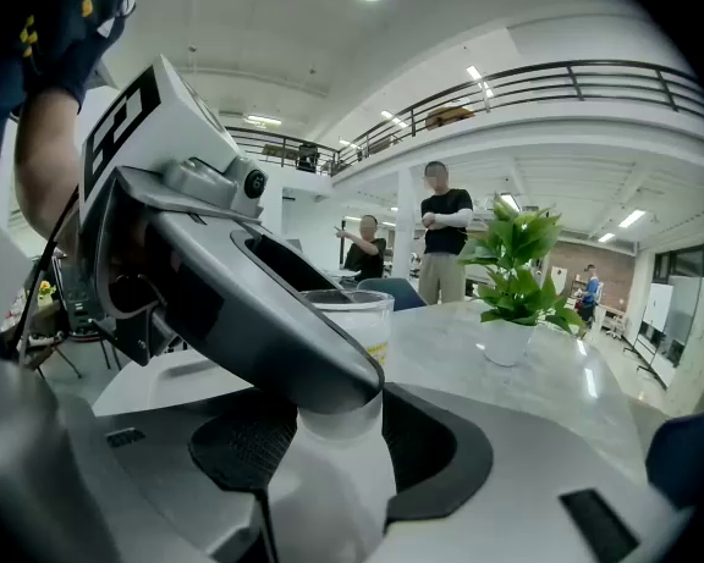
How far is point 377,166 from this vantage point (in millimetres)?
3341

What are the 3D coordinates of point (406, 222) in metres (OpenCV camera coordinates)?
(0.892, -0.960, 2.919)

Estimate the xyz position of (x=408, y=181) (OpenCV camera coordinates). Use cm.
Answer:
(94.2, -164.2, 279.6)

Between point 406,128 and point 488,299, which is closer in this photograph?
point 488,299

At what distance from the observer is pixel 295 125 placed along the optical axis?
532.3cm

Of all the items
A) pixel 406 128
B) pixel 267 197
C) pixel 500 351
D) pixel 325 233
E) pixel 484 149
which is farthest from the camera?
pixel 325 233

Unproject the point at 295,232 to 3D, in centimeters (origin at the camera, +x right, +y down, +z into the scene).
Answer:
(-165.9, -145.9, 520.3)

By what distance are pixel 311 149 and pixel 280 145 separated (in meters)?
0.825

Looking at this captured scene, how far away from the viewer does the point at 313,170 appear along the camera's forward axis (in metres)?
4.527

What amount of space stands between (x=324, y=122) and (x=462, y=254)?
707.1 cm

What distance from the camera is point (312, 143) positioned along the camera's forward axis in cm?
426.1

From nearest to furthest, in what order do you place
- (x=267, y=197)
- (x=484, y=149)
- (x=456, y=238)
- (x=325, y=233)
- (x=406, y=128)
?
(x=456, y=238) → (x=484, y=149) → (x=267, y=197) → (x=406, y=128) → (x=325, y=233)

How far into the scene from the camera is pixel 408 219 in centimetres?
287.6

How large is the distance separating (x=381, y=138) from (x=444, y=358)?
4535 mm

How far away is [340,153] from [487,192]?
3823mm

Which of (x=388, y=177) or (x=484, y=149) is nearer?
(x=484, y=149)

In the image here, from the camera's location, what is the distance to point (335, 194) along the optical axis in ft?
15.625

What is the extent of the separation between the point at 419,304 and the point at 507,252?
22.94 inches

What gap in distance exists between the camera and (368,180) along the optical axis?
11.924ft

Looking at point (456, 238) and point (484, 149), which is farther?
point (484, 149)

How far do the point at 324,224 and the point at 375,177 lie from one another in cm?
277.3

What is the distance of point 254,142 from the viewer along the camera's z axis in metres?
3.670

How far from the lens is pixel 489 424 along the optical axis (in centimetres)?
12.8
